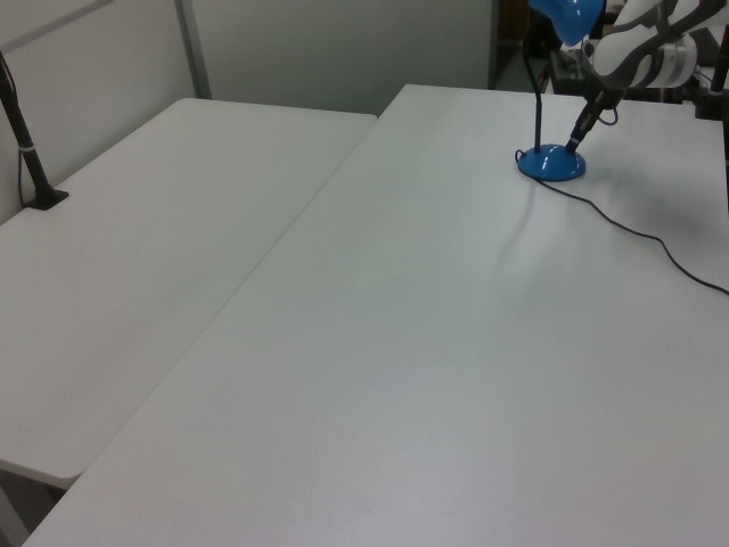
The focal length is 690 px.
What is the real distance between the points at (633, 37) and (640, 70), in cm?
5.7
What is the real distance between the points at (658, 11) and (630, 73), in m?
0.103
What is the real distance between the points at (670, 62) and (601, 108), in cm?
19.9
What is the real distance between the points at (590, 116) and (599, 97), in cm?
4.5
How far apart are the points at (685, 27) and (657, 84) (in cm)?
15.6
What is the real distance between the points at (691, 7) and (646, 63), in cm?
12.1
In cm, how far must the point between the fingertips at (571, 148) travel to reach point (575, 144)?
2.8
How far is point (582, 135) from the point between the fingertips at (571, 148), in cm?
9.5
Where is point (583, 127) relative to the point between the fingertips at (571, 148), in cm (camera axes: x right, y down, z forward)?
-0.7, -2.4, -10.5
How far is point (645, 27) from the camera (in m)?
1.092
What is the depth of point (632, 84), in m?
1.168
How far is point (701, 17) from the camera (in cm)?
101.5
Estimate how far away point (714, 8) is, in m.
0.998
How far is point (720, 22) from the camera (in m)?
1.017
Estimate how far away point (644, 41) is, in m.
1.096
